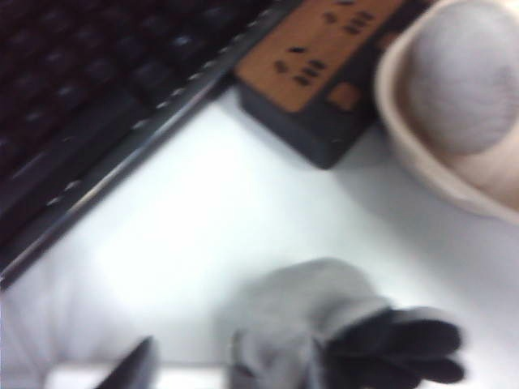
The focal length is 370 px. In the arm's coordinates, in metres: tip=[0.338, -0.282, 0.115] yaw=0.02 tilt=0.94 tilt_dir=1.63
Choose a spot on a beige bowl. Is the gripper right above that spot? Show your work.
Beige bowl: at (424, 162)
Where the gripper would land: (247, 350)
Offset right in the picture ~ 0.075 m
Offset up in the picture ~ 0.076 m
Picture right, in the arm's axes = (cos(yaw), sin(yaw)) = (cos(0.02), sin(0.02)) = (1.000, 0.020)
Picture up, in the arm's axes = (-sin(yaw), cos(yaw)) = (-0.020, 1.000)
Move = offset right * picture right + offset up * picture up = 0.075 * (1.000, 0.020) + 0.076 * (-0.020, 1.000) = (0.073, 0.077) m
Target = tip + move = (0.338, -0.282) + (0.073, 0.077) = (0.411, -0.205) m
Distance to move = sqrt(0.073**2 + 0.077**2) = 0.106 m
Lined up (within 0.02 m)? 0.106 >= 0.02, so no
